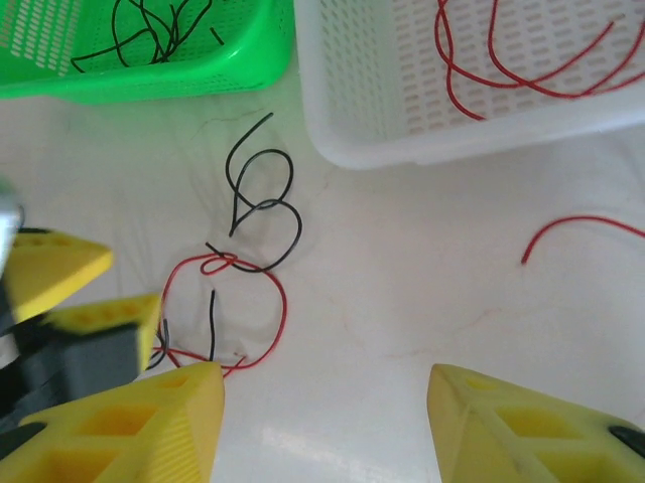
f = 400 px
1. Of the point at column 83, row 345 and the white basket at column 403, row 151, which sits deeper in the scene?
The white basket at column 403, row 151
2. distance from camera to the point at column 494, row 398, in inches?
Approximately 2.9 inches
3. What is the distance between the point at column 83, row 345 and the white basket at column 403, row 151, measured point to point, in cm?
Approximately 18.0 centimetres
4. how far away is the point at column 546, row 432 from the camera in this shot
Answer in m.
Approximately 0.070 metres
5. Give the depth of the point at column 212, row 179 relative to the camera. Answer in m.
Approximately 0.394 metres
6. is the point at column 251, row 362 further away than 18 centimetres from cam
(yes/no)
Yes
